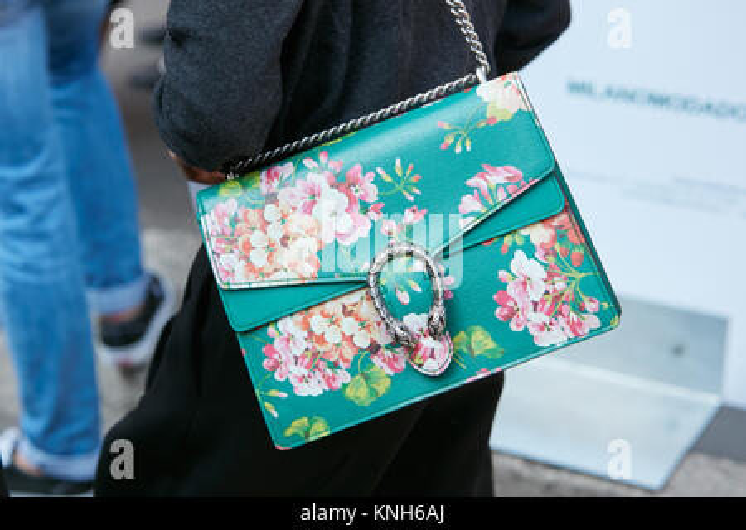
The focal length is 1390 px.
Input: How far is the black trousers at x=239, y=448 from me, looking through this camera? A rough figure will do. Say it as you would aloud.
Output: One hundred eighteen centimetres
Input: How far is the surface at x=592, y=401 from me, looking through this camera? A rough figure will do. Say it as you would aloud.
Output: One hundred sixty-eight centimetres
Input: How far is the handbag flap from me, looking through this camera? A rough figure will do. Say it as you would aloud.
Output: One hundred eight centimetres
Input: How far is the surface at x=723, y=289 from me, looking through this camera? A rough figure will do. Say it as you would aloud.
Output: One hundred fifty-seven centimetres
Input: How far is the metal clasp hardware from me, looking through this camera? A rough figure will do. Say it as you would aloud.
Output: One hundred seven centimetres
